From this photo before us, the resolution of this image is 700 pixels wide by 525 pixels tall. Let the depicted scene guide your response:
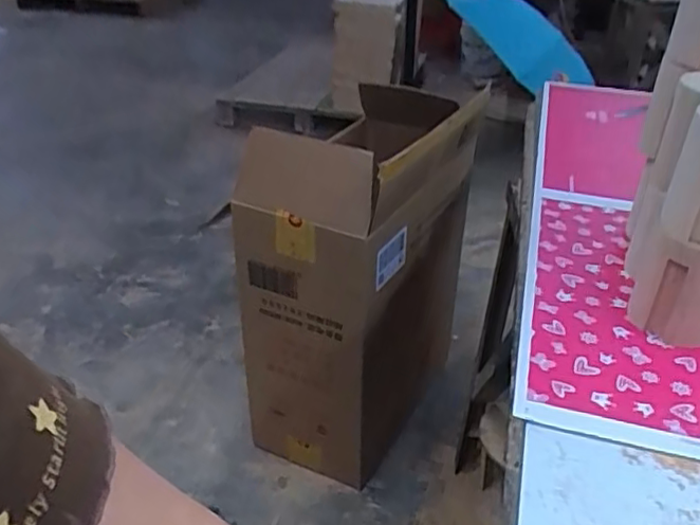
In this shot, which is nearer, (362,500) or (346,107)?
(362,500)

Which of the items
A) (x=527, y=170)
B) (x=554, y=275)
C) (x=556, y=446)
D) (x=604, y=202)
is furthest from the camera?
(x=527, y=170)

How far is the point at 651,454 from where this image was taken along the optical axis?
1.567ft

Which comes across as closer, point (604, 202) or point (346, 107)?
point (604, 202)

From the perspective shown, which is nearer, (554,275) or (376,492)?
(554,275)

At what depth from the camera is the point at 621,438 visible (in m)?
0.489

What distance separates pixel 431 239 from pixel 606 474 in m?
0.895

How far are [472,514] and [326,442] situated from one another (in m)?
0.308

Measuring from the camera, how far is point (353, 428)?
1.183 metres

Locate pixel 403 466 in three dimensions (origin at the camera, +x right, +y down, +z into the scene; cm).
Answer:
(11.1, 42.4, 134.6)

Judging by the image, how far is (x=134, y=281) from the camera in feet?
6.075

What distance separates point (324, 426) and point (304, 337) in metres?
0.199

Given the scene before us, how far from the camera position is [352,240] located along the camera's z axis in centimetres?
99.5

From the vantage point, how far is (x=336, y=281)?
104.5cm

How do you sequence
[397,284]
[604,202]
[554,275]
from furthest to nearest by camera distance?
[397,284], [604,202], [554,275]

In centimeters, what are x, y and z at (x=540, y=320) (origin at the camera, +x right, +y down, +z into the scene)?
(18.0, 5.4, 61.0)

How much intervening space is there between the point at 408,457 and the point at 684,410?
2.982 feet

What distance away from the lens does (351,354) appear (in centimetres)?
108.7

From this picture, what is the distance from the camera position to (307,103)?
111.25 inches

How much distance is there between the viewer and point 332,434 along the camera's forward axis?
1.215m

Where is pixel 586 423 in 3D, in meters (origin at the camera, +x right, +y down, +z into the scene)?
(0.182, 0.124, 0.498)

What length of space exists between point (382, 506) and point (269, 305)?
1.496 ft

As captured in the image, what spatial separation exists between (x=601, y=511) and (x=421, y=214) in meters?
0.856
